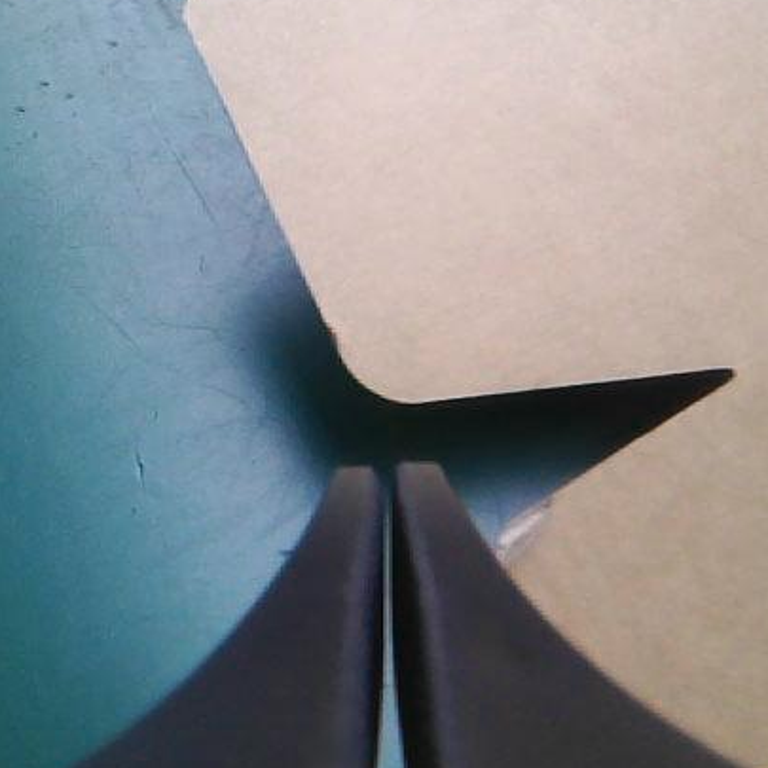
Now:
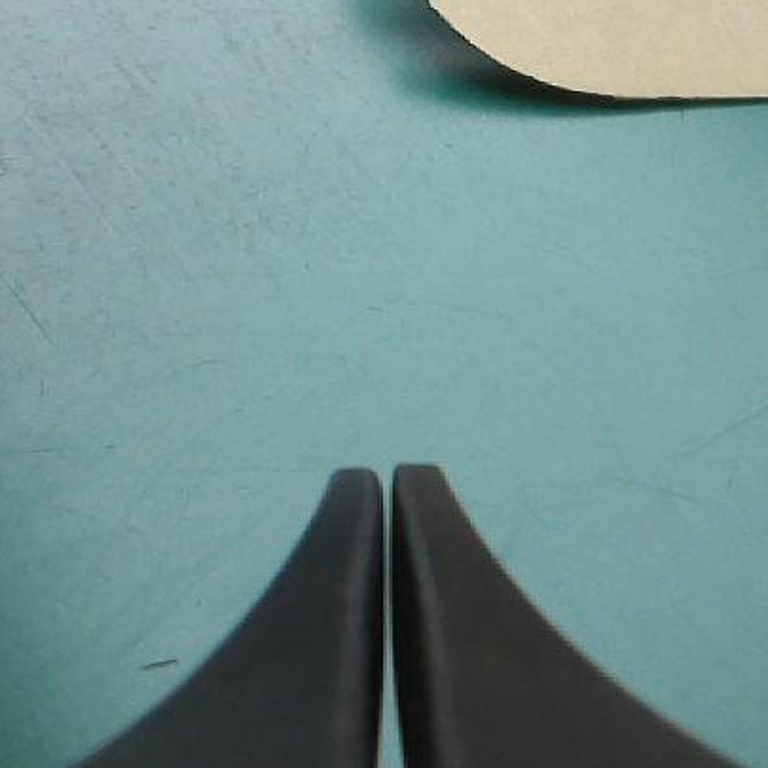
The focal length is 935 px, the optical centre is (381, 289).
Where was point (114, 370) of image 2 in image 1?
[270, 255]
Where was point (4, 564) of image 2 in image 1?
[161, 433]
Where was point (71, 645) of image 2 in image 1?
[218, 520]
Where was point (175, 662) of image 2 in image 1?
hidden
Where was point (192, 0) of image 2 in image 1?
out of view
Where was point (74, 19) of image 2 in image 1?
out of view
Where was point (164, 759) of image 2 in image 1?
on the gripper
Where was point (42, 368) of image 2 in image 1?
[202, 243]
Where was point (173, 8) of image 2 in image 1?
out of view
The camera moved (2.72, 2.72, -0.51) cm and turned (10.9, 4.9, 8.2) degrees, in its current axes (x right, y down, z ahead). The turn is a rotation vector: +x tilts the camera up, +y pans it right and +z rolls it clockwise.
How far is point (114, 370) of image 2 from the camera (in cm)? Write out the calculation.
In image 1: (270, 255)
Lens distortion: small
Without the rotation = (270, 255) rotated by (-10.9, -4.9, -8.2) degrees = (195, 457)
Disparity in y = 457 − 370 = 87 px
Pixels from centre = 457 − 289 = 168 px
Depth = (focal length × move down − pixels from centre × move ahead) ÷ disparity = (935 × 2.72 − 168 × (-0.51)) ÷ 87 = (2543.2 − (-85.68)) ÷ 87 = 2628.88 ÷ 87 = 30.2 cm
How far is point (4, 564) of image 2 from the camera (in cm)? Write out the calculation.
In image 1: (161, 433)
Lens distortion: small
Without the rotation = (161, 433) rotated by (-10.9, -4.9, -8.2) degrees = (99, 668)
Disparity in y = 668 − 564 = 104 px
Pixels from centre = 668 − 289 = 379 px
Depth = (focal length × move down − pixels from centre × move ahead) ÷ disparity = (935 × 2.72 − 379 × (-0.51)) ÷ 104 = (2543.2 − (-193.29)) ÷ 104 = 2736.49 ÷ 104 = 26.3 cm
